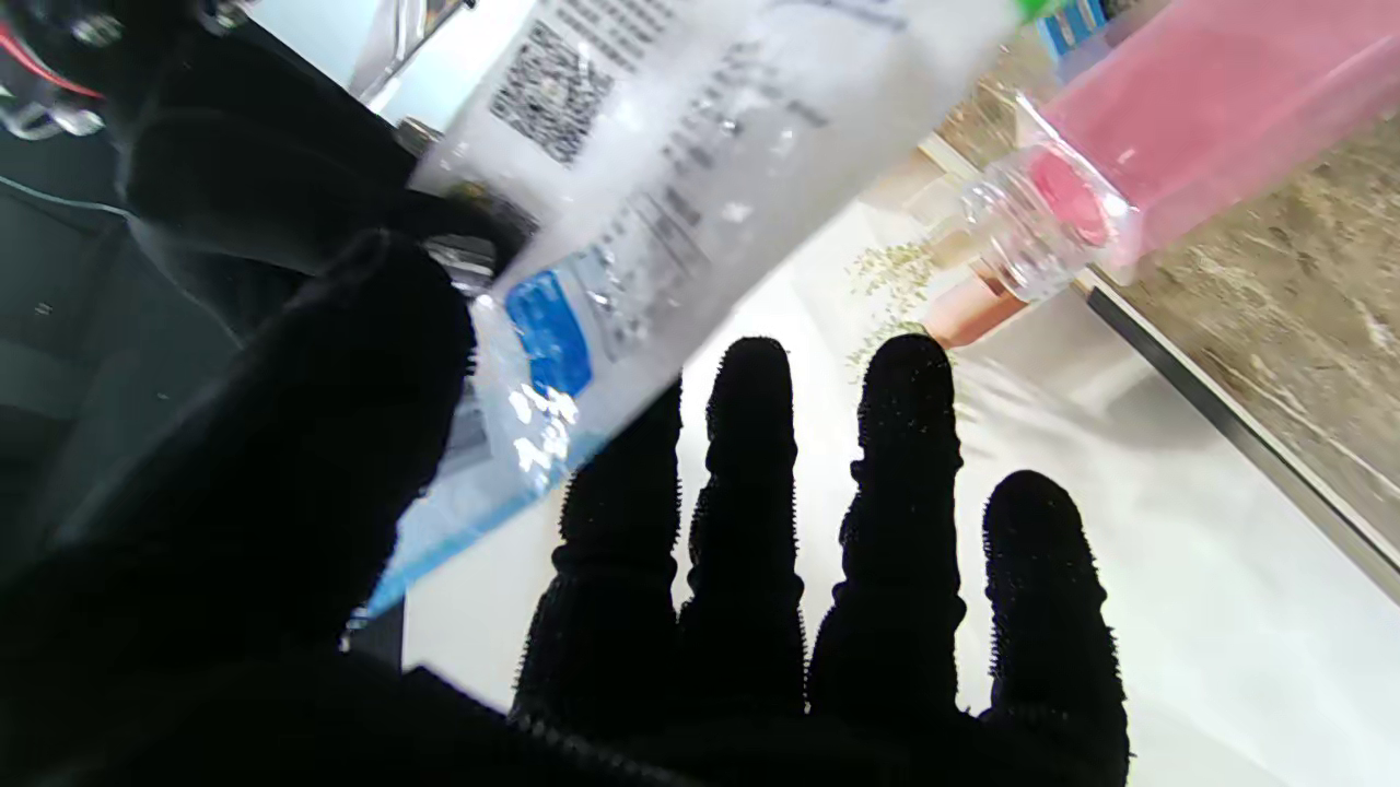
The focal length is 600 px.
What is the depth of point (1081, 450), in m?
0.590
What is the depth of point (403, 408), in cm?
6.5
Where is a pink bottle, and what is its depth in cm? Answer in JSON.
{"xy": [1247, 80], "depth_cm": 15.6}
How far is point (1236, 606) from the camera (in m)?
0.474
